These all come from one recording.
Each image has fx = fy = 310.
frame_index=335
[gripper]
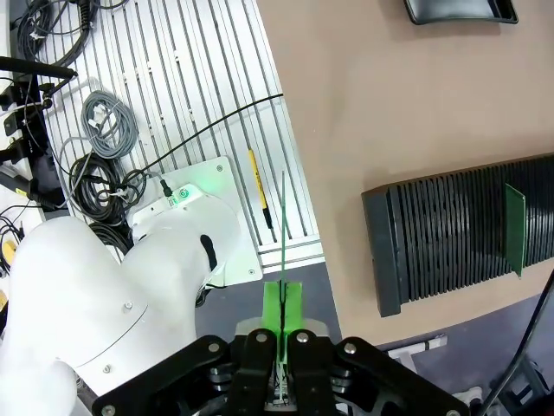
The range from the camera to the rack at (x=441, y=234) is 39.9 centimeters.
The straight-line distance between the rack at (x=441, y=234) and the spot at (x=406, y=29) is 29.1 centimeters.
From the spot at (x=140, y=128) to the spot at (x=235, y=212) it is 25.5 centimeters.
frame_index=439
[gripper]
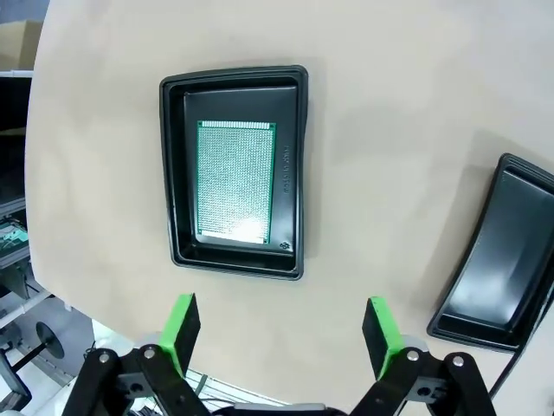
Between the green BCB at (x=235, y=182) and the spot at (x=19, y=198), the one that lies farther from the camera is the spot at (x=19, y=198).
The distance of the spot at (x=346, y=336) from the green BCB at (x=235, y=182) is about 20.8 centimeters.
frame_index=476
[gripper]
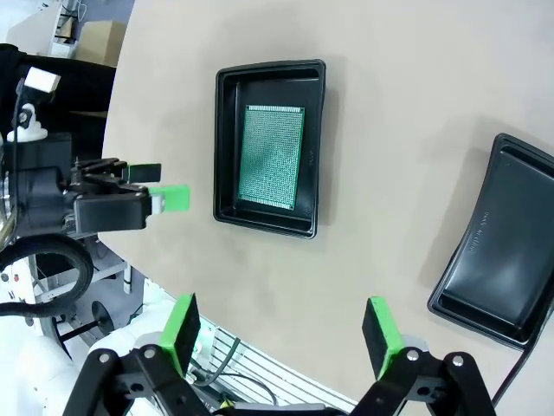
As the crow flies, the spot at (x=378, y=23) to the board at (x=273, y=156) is 19.9 centimeters.
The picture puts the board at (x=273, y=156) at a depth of 36.5 centimeters.
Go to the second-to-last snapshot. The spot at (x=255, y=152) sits 28.8 centimeters from the camera.
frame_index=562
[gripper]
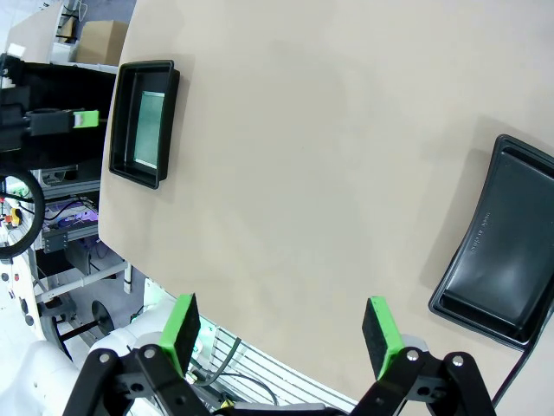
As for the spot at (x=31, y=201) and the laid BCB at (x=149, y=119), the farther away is the spot at (x=31, y=201).
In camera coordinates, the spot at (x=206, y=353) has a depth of 67.3 centimeters.
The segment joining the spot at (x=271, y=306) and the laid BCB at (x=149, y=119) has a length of 34.3 centimeters.
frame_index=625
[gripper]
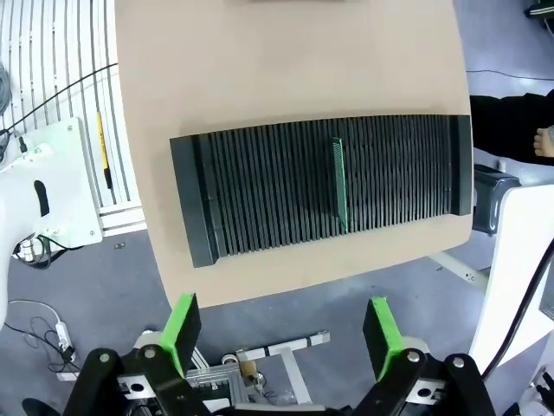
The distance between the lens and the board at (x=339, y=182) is 43.3 centimeters.
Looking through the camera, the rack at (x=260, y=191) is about 43.6 centimeters away.
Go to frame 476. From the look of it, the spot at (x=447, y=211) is 28.8 centimeters from the camera.
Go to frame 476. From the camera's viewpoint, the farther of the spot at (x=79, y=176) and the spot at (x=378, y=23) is the spot at (x=378, y=23).
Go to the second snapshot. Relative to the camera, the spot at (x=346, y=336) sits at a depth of 32.5 centimeters.
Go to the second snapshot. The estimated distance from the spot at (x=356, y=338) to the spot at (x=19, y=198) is 158.9 centimeters.
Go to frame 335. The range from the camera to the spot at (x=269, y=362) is 9.0 centimeters.
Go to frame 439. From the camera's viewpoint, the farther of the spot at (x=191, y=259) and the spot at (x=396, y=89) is the spot at (x=191, y=259).
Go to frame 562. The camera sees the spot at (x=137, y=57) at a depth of 45.1 centimeters.
